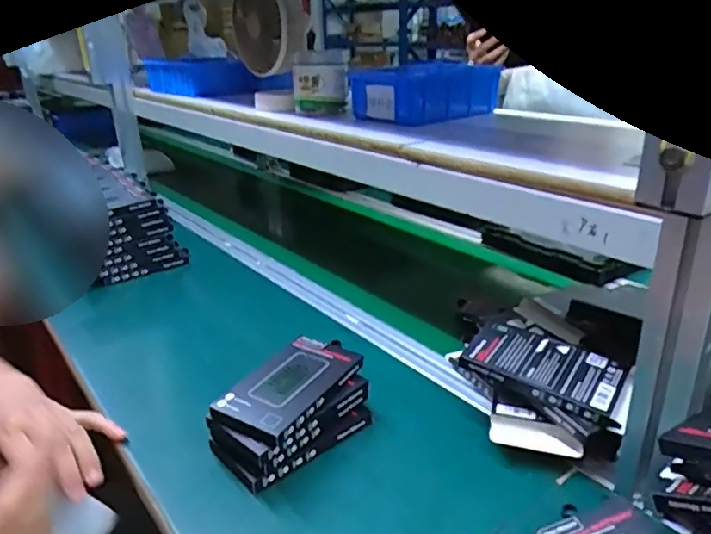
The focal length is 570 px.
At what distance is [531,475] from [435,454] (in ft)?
0.27

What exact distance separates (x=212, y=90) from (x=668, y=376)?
91.5 centimetres

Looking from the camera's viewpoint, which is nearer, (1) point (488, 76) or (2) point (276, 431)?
(2) point (276, 431)

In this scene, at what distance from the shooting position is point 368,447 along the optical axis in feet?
1.71

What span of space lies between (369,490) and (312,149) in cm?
79.0

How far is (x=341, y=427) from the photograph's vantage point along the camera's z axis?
53.0cm

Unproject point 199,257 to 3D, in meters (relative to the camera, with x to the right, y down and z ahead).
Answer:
(-0.258, -0.015, 0.948)

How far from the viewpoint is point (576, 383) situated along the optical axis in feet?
1.61

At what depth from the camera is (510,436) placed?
1.613 ft

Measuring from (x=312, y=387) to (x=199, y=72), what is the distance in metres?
0.76

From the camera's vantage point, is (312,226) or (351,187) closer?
(351,187)

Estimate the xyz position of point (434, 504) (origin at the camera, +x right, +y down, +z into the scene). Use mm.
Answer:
(63, 191, 462)

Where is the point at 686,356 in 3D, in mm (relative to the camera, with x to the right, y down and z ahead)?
(223, 60, 387)

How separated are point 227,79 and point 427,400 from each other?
746 mm

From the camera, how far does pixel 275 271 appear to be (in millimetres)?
941

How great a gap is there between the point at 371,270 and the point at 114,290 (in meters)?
0.82

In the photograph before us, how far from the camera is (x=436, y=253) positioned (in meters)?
1.49

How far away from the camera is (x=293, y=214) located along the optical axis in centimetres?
148.3

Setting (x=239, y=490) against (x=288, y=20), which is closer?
(x=239, y=490)

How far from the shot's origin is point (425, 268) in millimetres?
1528

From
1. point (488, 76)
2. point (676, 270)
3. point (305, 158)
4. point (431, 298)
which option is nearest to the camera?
point (676, 270)

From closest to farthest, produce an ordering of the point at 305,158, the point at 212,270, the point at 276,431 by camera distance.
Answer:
the point at 276,431 < the point at 212,270 < the point at 305,158

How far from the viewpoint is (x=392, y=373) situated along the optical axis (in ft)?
2.17
